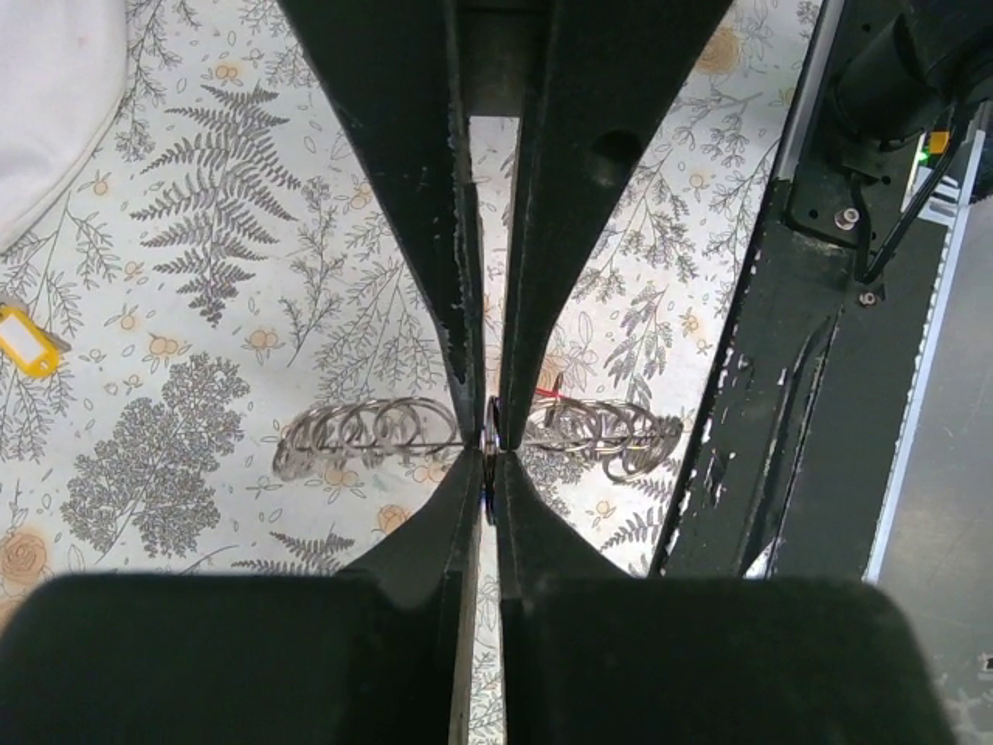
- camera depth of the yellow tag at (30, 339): 35.6 centimetres
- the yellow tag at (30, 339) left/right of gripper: left
